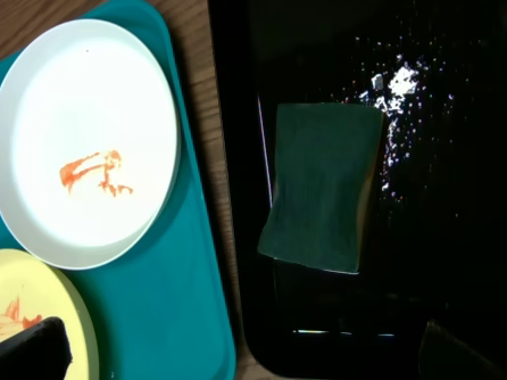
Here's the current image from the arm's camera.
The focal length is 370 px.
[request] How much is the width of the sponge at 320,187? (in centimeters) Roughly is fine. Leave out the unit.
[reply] 5
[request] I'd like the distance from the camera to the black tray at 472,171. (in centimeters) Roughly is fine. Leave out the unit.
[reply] 20
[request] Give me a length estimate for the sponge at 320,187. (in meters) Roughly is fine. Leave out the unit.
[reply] 0.09
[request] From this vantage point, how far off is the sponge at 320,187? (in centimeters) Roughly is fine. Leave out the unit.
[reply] 20
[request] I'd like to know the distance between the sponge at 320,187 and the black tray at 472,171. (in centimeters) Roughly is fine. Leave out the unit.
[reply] 8
